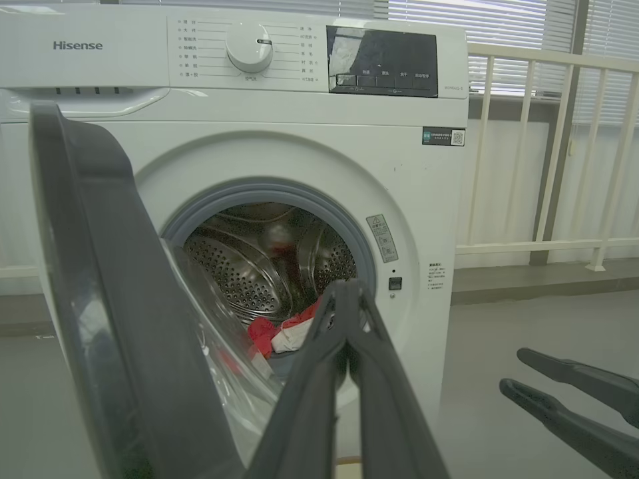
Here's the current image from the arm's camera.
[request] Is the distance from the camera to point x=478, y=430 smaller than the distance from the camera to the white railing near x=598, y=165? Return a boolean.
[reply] True
